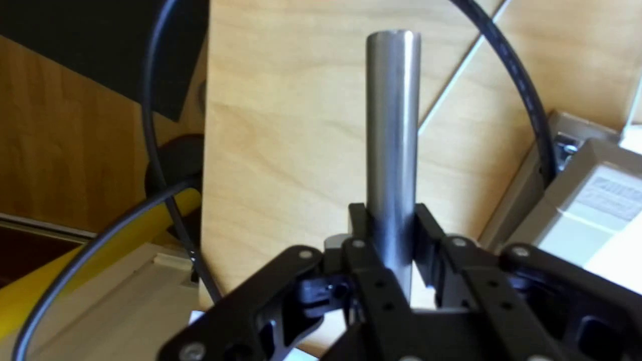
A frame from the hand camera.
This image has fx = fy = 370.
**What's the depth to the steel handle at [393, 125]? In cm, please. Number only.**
14.3

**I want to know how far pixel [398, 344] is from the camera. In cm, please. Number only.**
7.4

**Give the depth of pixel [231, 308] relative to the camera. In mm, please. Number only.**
94

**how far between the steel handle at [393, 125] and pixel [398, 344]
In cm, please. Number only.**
8.9

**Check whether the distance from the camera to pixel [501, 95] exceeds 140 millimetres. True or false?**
true

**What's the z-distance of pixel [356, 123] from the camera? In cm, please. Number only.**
23.0

